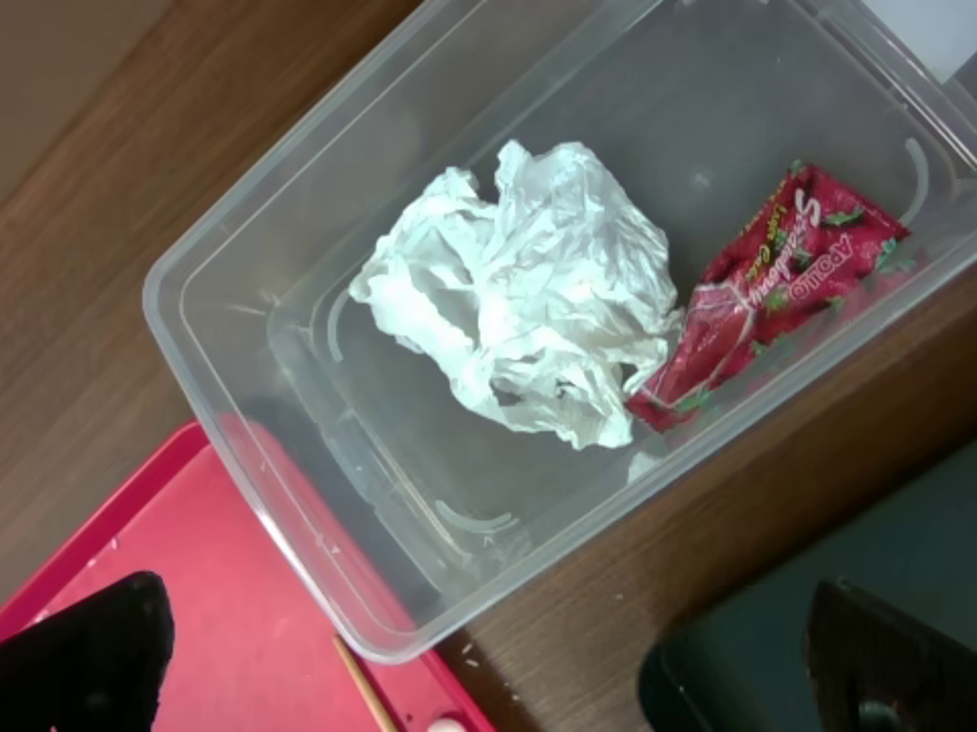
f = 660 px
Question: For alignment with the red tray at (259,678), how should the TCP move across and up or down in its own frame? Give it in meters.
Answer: It's 0.125 meters to the left and 0.233 meters down.

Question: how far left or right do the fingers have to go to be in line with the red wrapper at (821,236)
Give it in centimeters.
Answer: Estimate: 14.5 centimeters to the right.

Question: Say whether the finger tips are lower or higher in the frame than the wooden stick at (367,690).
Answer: In the frame, the finger tips appear higher than the wooden stick at (367,690).

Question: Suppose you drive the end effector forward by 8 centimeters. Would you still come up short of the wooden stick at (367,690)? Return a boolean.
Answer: True

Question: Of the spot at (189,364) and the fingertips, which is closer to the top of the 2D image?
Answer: The spot at (189,364) is nearer the top of the 2D image than the fingertips.

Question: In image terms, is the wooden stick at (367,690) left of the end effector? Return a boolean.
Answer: True

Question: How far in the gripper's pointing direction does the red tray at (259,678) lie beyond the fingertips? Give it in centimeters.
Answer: The red tray at (259,678) is 18.2 centimeters ahead.

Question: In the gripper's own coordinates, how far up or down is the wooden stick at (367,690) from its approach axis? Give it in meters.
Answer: It's 0.223 meters down in the gripper's frame.

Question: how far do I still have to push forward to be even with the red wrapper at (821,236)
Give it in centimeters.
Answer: About 21.3 centimeters, forward only.

